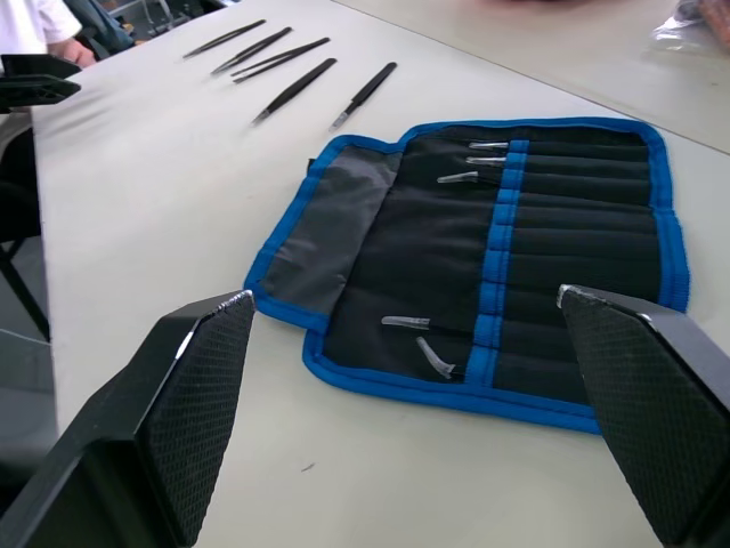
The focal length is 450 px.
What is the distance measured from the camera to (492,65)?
1.294ft

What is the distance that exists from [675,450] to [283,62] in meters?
0.531

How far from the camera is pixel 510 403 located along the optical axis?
7.22 inches

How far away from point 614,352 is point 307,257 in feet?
0.678

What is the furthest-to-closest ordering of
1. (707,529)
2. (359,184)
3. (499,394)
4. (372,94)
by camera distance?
(372,94)
(359,184)
(499,394)
(707,529)

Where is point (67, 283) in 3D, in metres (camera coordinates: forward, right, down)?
(0.328, -0.219, 0.007)

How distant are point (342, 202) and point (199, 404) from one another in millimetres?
238

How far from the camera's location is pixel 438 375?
0.657 feet

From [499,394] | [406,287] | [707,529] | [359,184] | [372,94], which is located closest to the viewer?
[707,529]

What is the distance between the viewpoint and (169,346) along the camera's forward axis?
2.68 inches

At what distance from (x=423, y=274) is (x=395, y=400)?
0.071 m

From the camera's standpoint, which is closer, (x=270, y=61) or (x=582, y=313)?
(x=582, y=313)

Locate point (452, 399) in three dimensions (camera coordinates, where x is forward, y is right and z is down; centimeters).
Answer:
(19.1, 3.7, 5.3)

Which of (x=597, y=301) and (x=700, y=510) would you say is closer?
(x=700, y=510)

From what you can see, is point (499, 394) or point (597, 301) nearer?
point (597, 301)

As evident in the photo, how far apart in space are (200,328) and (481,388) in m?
0.146

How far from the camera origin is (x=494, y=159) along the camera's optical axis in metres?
0.289

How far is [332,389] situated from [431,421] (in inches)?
2.06

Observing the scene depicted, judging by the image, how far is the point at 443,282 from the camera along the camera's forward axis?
23.4 cm

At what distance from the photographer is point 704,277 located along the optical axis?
0.208 metres

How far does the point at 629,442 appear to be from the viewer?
77 millimetres

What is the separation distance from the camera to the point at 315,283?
0.255 m

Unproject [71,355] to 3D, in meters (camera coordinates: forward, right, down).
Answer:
(0.276, -0.182, 0.051)
